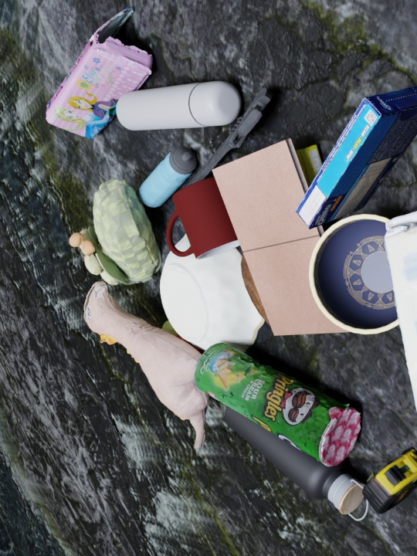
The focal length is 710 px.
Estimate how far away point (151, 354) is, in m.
1.004
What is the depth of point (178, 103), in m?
0.863
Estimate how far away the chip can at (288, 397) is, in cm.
86.4
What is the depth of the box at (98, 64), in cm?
101.6
